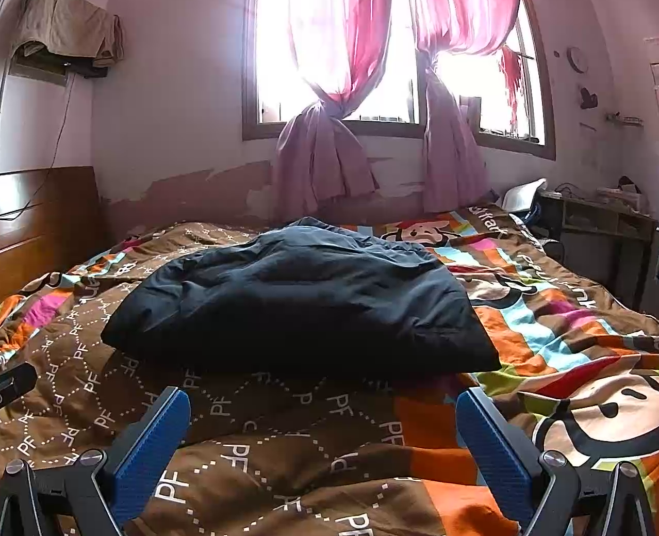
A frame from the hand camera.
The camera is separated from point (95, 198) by 134.8 centimeters.
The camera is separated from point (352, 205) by 148.5 centimeters.
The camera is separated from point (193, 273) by 47.6 centimeters.
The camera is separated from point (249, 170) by 147.9 centimeters.
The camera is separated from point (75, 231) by 117.2 centimeters.
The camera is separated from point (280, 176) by 142.4 centimeters.
